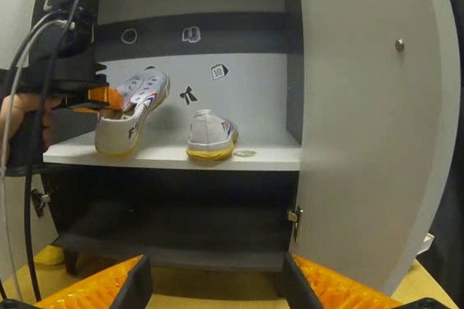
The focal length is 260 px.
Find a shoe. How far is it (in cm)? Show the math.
Location: (214, 132)
Edge pixels: (189, 132), (237, 139)
Size in the image = sqrt((237 - 189)**2 + (139 - 132)**2) = 49 px
Real size ~ 7.0 cm
Depth = focal length * real size / size in the image = 260 * 7.0 / 49 = 37.1 cm
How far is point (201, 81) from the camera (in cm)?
61.5
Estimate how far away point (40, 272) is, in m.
0.45
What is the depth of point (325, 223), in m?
0.26
